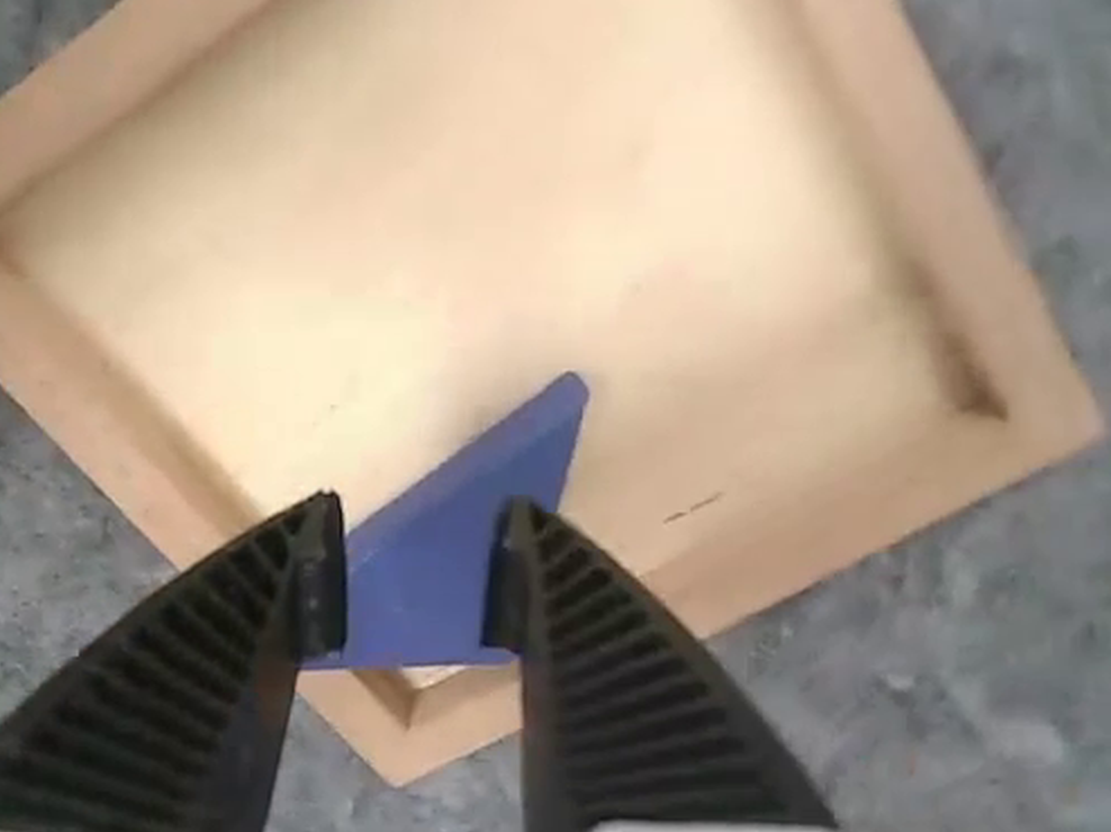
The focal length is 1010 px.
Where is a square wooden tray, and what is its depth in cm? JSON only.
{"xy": [538, 167], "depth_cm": 13.9}
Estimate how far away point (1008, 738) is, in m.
0.179
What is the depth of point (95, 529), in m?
0.161
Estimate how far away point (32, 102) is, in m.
0.129
